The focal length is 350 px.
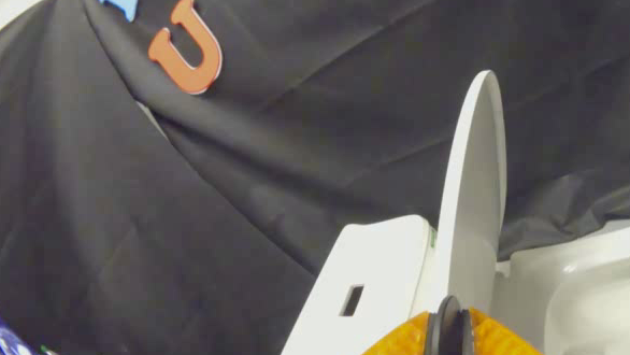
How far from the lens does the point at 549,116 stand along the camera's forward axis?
795 mm

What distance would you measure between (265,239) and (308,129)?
0.575 meters

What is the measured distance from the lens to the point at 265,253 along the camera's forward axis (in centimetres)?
141.5

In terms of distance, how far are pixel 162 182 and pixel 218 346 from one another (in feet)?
2.527

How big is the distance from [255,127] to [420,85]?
61.5 cm

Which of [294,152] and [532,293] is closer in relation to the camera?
[532,293]

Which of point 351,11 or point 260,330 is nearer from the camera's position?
point 351,11

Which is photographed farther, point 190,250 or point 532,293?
point 190,250

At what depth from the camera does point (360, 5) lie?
0.813 metres

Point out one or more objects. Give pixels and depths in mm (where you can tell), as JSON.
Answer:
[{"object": "black cloth wall", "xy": [613, 64], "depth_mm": 613}, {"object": "tank", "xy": [360, 301], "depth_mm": 443}, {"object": "toilet lid", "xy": [475, 181]}]

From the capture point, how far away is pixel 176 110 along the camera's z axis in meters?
1.312

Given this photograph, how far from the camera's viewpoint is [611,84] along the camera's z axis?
64.9cm

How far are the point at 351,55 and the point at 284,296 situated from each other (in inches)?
42.79

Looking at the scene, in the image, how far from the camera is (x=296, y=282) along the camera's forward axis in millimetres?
1428

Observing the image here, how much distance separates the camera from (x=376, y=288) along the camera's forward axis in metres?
0.444

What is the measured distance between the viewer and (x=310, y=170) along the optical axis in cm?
124.5

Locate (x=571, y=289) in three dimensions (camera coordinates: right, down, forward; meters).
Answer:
(0.373, 0.208, 0.396)

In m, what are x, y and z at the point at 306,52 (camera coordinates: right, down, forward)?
(-0.049, -0.415, 0.970)
